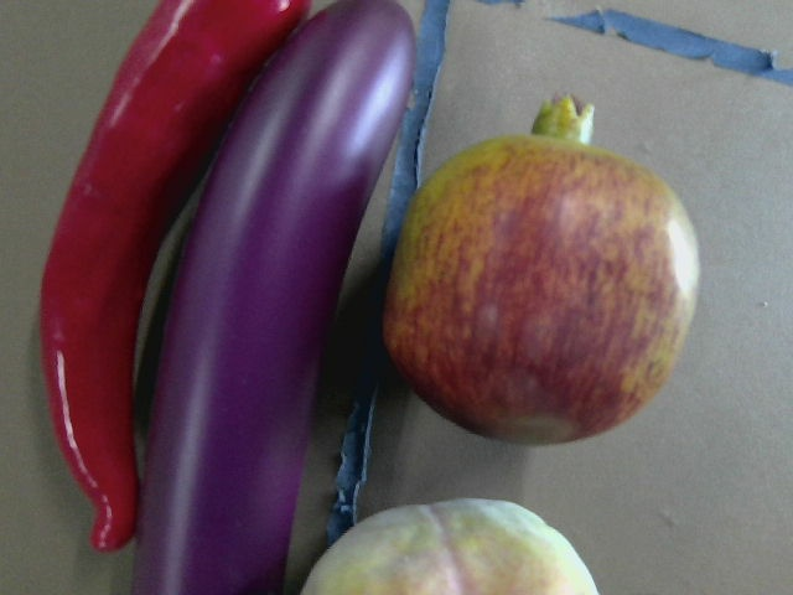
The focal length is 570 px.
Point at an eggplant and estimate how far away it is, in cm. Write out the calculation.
Location: (312, 133)
Edge pixels: (177, 275), (334, 315)
Size in pixels = √((334 - 177)² + (315 - 275)²) = 162 px
Real size ≈ 4.1 cm
Distance from the camera = focal length × real size / size in pixels = 570 × 4.1 / 162 = 14.4 cm
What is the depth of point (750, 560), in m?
0.196
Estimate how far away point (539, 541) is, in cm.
13.3
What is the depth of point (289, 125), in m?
0.141
